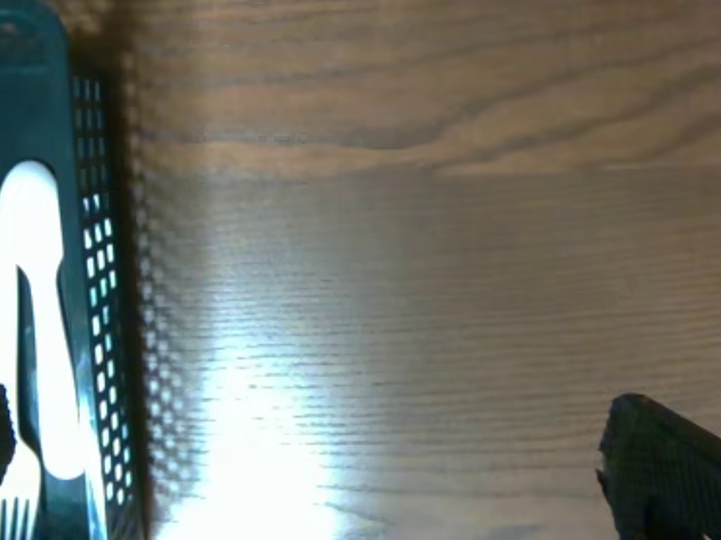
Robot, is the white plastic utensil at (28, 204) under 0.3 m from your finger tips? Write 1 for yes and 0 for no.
1
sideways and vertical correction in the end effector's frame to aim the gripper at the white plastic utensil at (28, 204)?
left 0.131 m, down 0.053 m
